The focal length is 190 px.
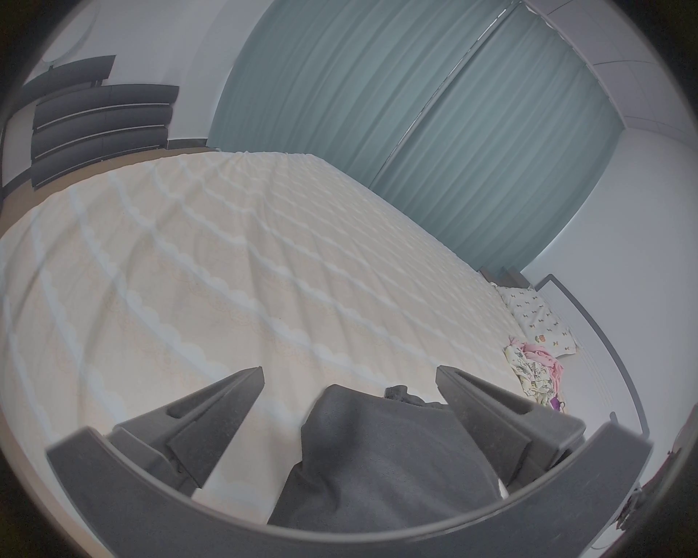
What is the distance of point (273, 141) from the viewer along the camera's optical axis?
4.411 feet

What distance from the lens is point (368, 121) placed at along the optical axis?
3.776 feet

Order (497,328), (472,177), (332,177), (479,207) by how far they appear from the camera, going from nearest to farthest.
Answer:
(497,328)
(332,177)
(472,177)
(479,207)

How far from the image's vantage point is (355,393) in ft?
0.552

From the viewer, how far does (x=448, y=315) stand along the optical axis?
0.446 metres

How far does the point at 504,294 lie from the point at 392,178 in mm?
1247

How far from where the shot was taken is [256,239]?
0.875ft

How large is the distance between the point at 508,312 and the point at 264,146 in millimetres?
2307

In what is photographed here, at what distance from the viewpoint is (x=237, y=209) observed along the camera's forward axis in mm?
288

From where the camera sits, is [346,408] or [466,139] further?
[466,139]

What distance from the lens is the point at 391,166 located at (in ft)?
4.224

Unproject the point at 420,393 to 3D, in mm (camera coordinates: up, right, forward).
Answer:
(-160, 101, 230)

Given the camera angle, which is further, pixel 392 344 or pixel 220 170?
pixel 220 170

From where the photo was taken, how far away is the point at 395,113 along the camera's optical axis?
1.072m

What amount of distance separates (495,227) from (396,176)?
97.8 cm

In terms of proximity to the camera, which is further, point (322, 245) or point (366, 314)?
point (322, 245)

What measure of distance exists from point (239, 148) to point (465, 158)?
195.2 cm

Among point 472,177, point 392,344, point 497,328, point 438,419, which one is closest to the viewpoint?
point 438,419

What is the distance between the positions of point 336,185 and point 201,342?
0.774 m

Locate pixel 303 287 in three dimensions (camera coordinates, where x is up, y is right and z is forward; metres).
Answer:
(-0.012, -0.061, 0.255)

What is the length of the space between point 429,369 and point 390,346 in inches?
3.34

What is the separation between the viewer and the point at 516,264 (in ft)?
4.952

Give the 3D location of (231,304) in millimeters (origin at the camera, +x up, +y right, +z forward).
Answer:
(-27, -123, 179)
